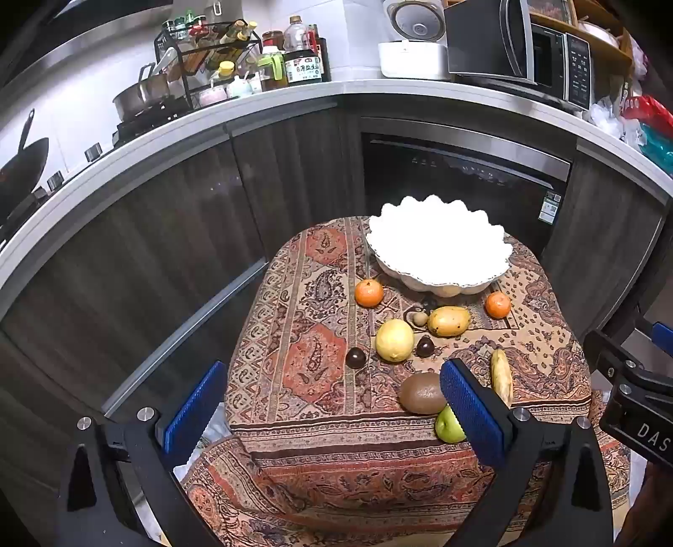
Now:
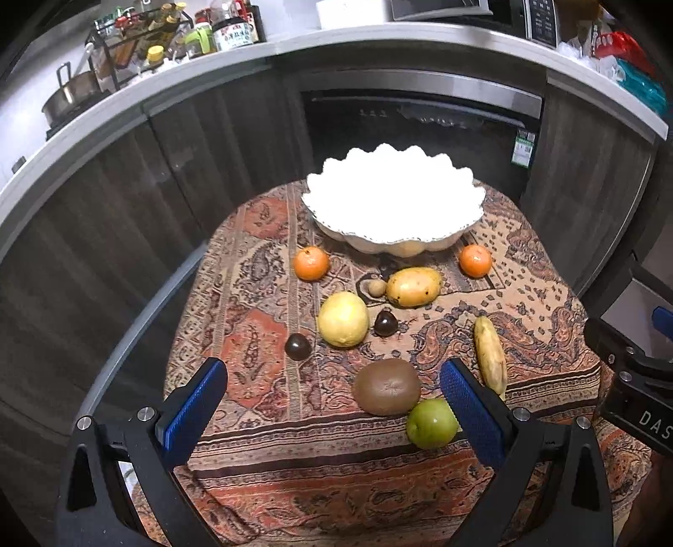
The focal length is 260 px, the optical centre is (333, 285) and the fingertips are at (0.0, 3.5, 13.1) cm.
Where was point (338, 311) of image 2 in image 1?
[394, 333]
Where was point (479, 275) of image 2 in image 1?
[499, 317]
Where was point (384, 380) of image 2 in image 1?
[423, 387]
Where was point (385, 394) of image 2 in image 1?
[423, 398]
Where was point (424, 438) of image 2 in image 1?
[448, 432]
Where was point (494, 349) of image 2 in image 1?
[504, 374]
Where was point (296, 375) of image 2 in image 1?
[352, 380]
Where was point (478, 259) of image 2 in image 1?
[500, 304]
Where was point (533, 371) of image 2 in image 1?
[534, 395]
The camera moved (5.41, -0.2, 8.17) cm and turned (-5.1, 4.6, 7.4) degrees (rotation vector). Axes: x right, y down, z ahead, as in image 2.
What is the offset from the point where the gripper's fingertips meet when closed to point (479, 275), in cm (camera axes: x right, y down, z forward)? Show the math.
Match in image 1: (499, 317)
Lens distortion: too large to triangulate
Depth by eye ≈ 30.8 cm
Right of the camera ≈ 19.5 cm
Down from the camera ≈ -1.3 cm
From the fingertips = (right, down, depth) - fingertips = (19.5, -1.3, 30.8) - (0.0, 3.5, 13.1) = (19.5, -4.8, 17.7) cm
Between the fingers? no
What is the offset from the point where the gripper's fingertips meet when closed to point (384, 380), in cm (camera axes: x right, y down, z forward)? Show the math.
Match in image 1: (423, 387)
Lens distortion: too large to triangulate
Depth by eye ≈ 21.4 cm
Right of the camera ≈ 4.5 cm
Down from the camera ≈ 8.3 cm
From the fingertips = (right, down, depth) - fingertips = (4.5, 8.3, 21.4) - (0.0, 3.5, 13.1) = (4.5, 4.8, 8.3) cm
Between the fingers? no
